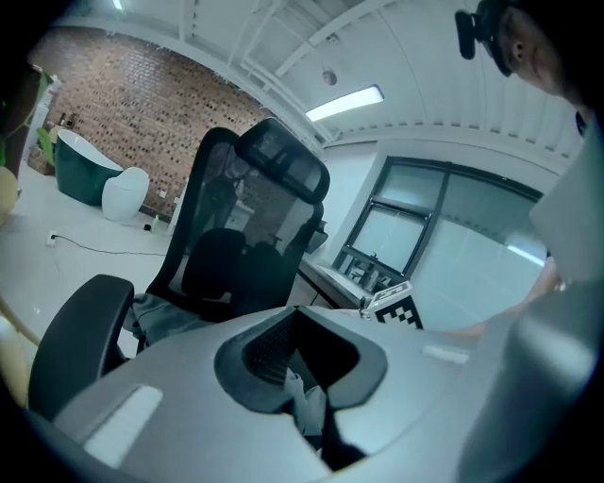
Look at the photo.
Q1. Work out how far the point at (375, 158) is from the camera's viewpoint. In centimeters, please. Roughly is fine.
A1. 181 cm

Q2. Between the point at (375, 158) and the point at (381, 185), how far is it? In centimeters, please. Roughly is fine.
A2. 43 cm

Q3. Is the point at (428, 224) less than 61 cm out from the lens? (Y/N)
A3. N

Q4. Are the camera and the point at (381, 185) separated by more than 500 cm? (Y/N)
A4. N

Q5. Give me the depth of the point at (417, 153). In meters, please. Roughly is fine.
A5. 1.50 m

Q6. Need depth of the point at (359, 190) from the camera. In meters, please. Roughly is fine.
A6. 1.85 m

